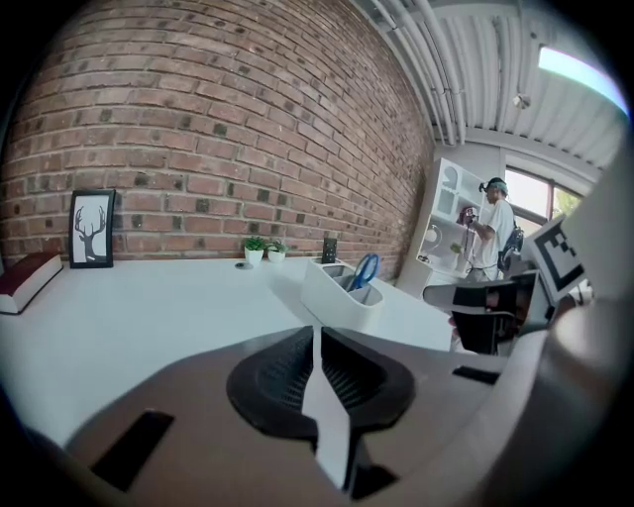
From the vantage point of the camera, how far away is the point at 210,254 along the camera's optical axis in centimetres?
44.2

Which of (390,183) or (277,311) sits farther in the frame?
(390,183)

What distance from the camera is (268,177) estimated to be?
48.6 centimetres

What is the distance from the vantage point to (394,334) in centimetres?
28.8

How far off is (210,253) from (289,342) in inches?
19.59

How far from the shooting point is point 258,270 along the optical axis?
44.2 cm

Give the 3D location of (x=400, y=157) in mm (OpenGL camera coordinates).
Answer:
(727, 827, -1073)

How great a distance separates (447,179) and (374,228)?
122.3 centimetres

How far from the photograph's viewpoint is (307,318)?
29.1 cm

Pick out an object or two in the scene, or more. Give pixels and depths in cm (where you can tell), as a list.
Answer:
- container [333,293]: 26.2 cm
- person [492,230]

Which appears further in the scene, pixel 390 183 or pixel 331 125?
pixel 390 183

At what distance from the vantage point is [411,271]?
61.61 inches

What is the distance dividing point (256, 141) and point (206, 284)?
463 mm

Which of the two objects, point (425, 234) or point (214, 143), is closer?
point (214, 143)

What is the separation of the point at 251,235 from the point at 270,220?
94mm

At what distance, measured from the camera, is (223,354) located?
2.40 inches

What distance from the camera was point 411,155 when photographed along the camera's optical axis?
121.8cm

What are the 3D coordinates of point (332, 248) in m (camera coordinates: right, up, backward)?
(0.037, 0.012, -0.354)
